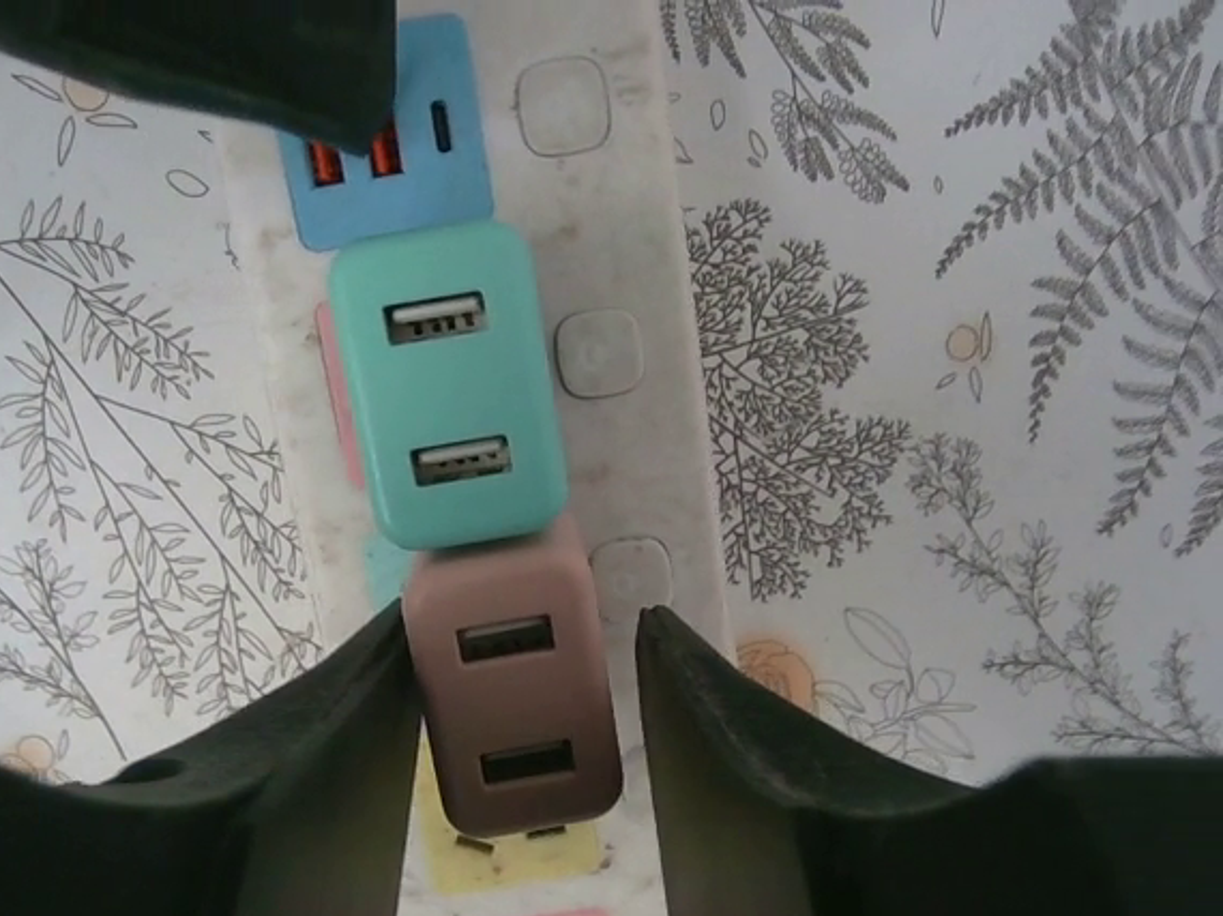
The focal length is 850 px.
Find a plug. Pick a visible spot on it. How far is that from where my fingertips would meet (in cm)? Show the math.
Where the fingertips would meet: pixel (530, 620), depth ≈ 14.9 cm
Plug: pixel (434, 305), depth ≈ 10.5 cm
Ahead = object depth - fingertip depth = 10.5 - 14.9 = -4.4 cm
Right of the fingertips ≈ -1.1 cm
Down from the fingertips ≈ -4.5 cm
Straight-line distance = √(ahead² + right² + down²) = √((-4.4)² + (-1.1)² + (-4.5)²) = 6.4 cm
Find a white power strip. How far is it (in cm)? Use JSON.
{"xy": [571, 84], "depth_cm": 14.1}
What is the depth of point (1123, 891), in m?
0.032
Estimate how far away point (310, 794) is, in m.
0.079
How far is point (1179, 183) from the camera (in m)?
0.178
